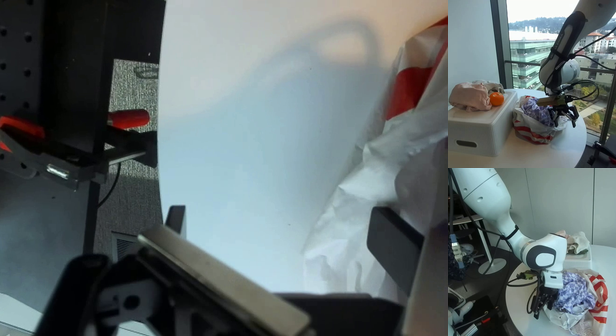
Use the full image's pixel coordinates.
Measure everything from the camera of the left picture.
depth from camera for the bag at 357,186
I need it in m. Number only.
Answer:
0.161
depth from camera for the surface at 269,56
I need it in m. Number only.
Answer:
0.214
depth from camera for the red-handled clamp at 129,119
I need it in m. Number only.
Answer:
0.393
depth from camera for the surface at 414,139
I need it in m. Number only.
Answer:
0.136
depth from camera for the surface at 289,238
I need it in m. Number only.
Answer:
0.240
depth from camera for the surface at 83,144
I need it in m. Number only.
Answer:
0.270
